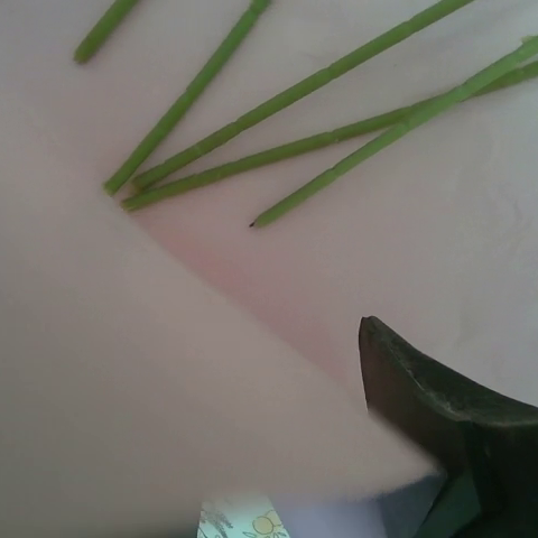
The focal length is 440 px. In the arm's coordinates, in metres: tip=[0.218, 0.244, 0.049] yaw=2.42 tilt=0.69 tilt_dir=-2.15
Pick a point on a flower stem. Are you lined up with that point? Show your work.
Flower stem: pixel (536, 42)
Where the gripper would land, going straight down: (302, 296)
Gap right in the image ~ 0.083 m
Gap up in the image ~ 0.095 m
Image right, in the arm's axes = (cos(yaw), sin(yaw)) = (cos(2.42), sin(2.42)) = (-0.751, 0.661)
Image up, in the arm's axes = (-sin(yaw), cos(yaw)) = (-0.661, -0.751)
Move = gap right * image right + gap up * image up = 0.083 * (-0.751, 0.661) + 0.095 * (-0.661, -0.751) = (-0.125, -0.016) m
Goal = tip + move = (0.218, 0.244) + (-0.125, -0.016) = (0.093, 0.228) m
Distance to move = sqrt((-0.125)**2 + (-0.016)**2) = 0.126 m
Lined up (within 0.02 m)? 0.126 >= 0.02, so no
